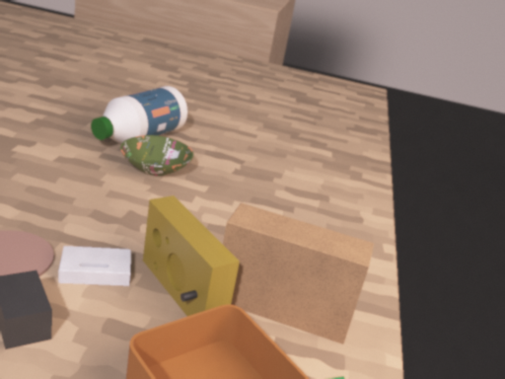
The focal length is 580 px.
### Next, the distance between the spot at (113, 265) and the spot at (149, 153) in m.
0.270

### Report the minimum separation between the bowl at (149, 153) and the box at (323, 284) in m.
0.193

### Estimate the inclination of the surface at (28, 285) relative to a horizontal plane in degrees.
0

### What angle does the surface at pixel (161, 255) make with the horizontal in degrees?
90

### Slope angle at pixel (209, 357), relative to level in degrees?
0

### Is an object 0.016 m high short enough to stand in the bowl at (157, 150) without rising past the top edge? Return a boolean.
true

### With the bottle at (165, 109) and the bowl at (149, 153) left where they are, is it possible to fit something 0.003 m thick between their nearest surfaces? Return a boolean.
true

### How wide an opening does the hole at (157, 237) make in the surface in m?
0.019

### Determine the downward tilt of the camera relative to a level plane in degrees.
27

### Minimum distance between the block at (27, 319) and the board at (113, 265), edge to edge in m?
0.028

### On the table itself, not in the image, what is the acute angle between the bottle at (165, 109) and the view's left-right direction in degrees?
57

